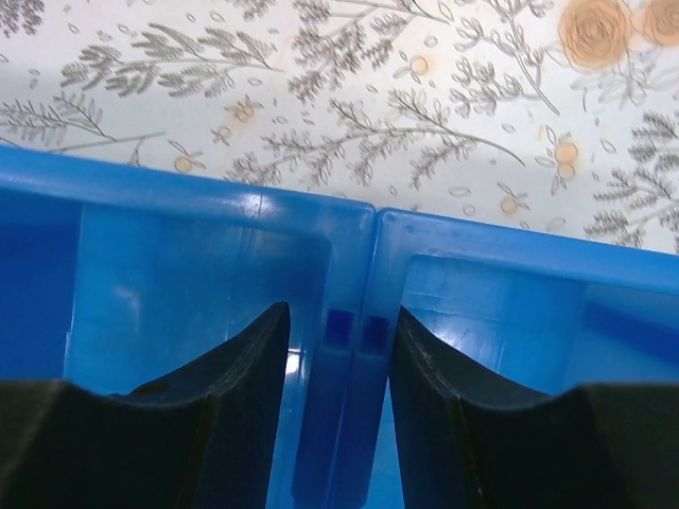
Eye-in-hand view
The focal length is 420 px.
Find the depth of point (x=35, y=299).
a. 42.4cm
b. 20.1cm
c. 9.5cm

b.

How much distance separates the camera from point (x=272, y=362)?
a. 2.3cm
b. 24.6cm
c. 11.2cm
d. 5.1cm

c.

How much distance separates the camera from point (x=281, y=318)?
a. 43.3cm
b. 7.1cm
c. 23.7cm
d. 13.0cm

d.

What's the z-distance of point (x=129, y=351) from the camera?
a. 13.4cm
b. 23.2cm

b.

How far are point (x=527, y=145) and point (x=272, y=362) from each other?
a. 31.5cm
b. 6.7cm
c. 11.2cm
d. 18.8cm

d.

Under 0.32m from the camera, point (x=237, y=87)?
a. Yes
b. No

a.

